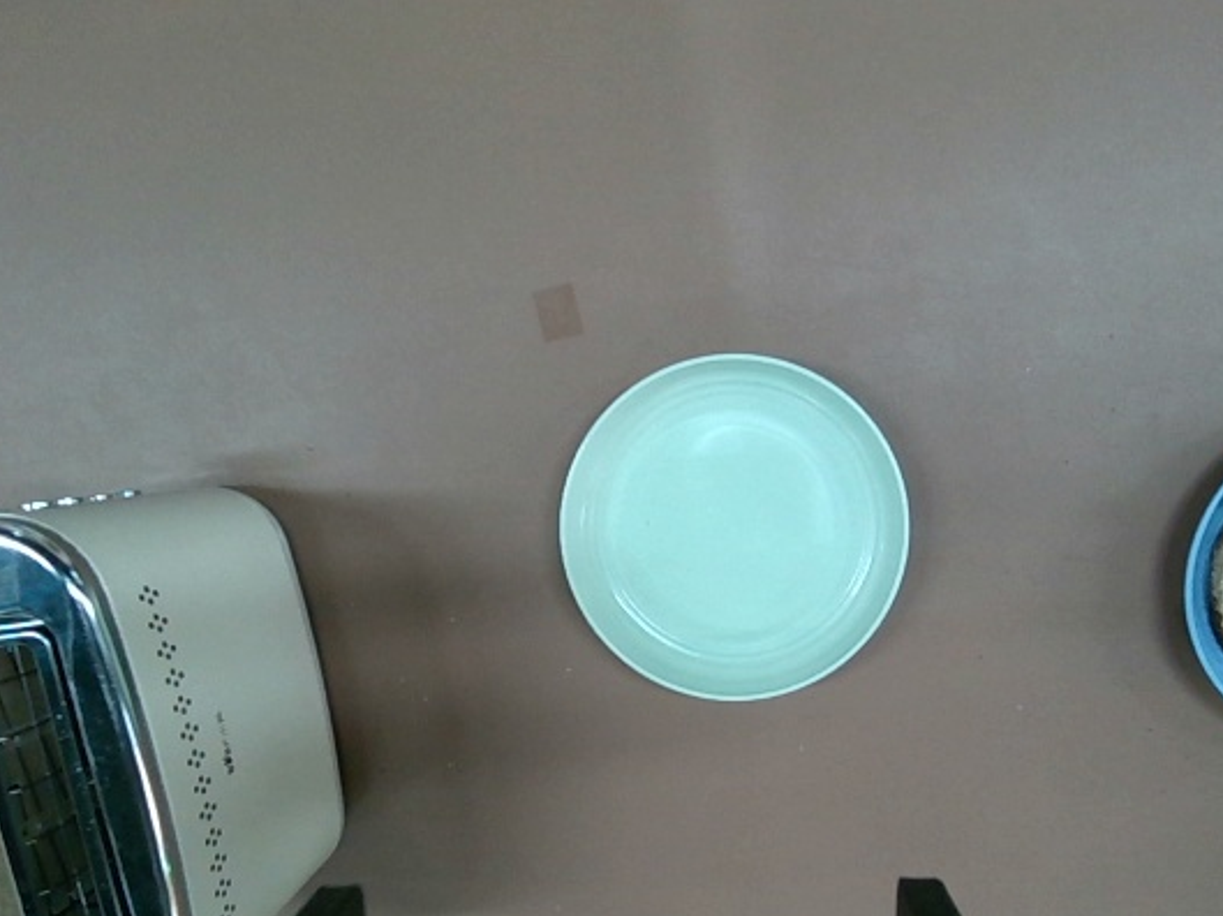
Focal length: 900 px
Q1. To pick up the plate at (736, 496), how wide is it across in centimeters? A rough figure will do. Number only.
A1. 20

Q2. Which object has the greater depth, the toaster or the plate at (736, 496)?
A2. plate

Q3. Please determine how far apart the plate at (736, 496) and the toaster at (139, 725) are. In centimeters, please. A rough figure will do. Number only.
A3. 32

